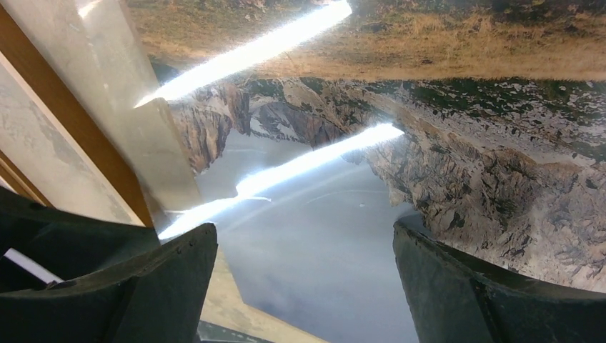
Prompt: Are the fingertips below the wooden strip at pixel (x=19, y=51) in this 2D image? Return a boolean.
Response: true

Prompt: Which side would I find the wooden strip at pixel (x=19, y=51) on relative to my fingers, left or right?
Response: left

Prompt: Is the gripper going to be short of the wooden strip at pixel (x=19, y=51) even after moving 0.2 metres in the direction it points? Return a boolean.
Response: false

